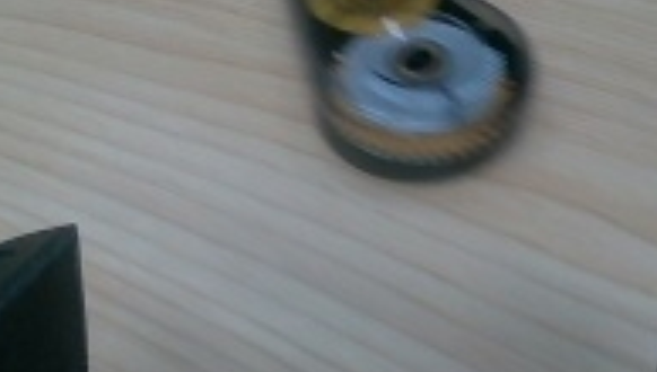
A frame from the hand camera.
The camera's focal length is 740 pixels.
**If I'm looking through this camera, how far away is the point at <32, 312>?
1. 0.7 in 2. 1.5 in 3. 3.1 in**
3

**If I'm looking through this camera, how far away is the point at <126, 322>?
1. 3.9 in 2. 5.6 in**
2

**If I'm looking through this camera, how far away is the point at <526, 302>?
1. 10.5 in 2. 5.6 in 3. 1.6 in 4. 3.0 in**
2

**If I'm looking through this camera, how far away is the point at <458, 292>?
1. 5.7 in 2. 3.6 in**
1

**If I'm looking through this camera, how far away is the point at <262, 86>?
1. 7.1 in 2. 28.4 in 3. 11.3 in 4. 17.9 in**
1

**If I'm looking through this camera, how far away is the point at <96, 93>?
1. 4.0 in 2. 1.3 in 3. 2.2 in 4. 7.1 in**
4

